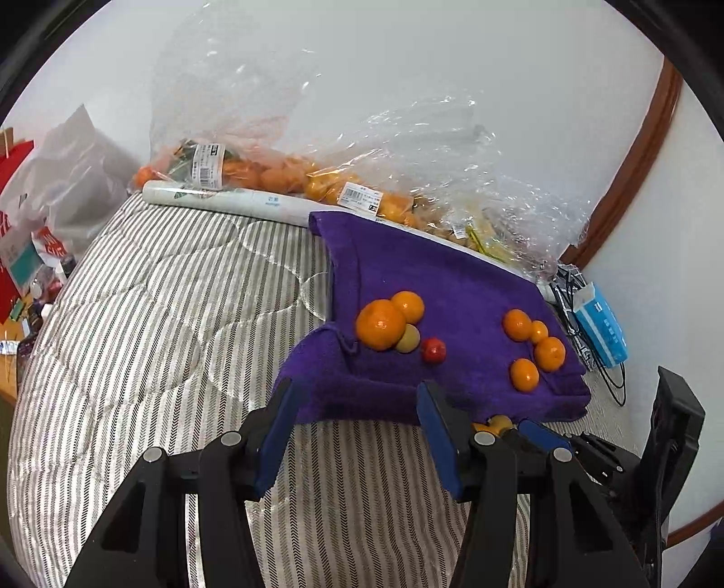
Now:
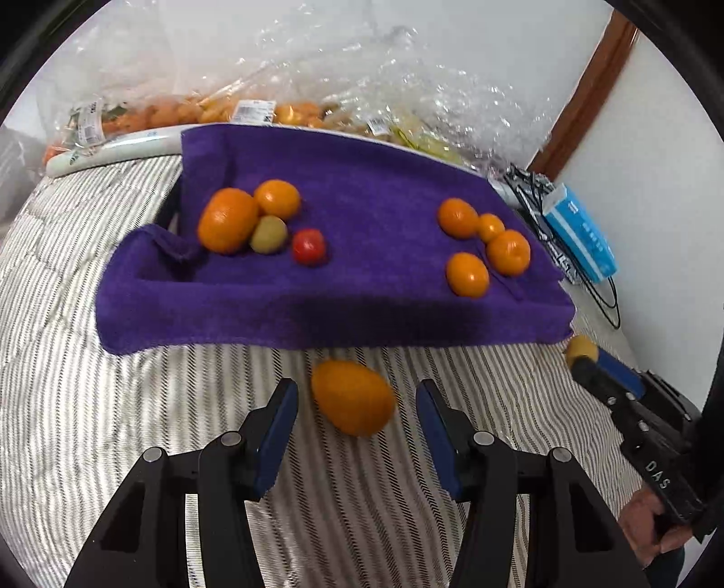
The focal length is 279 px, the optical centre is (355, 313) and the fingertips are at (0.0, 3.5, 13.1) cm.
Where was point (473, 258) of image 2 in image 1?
[529, 363]
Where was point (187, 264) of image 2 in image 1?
[352, 356]
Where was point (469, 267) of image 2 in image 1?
[526, 369]
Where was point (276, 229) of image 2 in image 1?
[414, 335]
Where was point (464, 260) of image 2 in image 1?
[524, 364]
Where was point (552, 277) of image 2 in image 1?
[577, 372]
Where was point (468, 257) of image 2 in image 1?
[526, 361]
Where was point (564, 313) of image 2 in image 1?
[583, 400]
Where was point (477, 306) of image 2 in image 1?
[528, 398]
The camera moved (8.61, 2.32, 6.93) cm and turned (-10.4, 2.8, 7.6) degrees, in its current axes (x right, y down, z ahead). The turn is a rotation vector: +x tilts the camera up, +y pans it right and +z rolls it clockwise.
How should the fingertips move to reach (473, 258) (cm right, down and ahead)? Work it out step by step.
Match in image 1: (529, 363)
Lens distortion: too large to triangulate
Depth by eye ≈ 19.3 cm
Right of the camera ≈ 8.9 cm
Down from the camera ≈ -4.1 cm
Offset = (right, down, depth) - fingertips = (8.9, -4.1, 19.3) - (0.0, 3.5, 13.1) = (8.9, -7.6, 6.2) cm
Would closing now pinch that exact spot? no
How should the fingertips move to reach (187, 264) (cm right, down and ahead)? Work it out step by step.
Match in image 1: (352, 356)
Lens distortion: too large to triangulate
Depth by eye ≈ 14.0 cm
Right of the camera ≈ -9.8 cm
Down from the camera ≈ -2.9 cm
Offset = (right, down, depth) - fingertips = (-9.8, -2.9, 14.0) - (0.0, 3.5, 13.1) = (-9.8, -6.4, 0.9) cm
Would closing now pinch that exact spot? no
